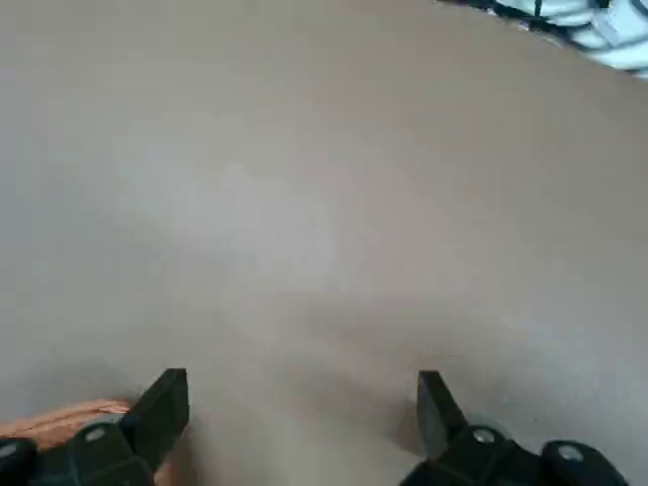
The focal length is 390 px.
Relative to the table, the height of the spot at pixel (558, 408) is 0.0 centimetres.
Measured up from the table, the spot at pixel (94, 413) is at 4.8 centimetres.
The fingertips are 18.6 centimetres off the table.
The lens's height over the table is 34.5 centimetres.
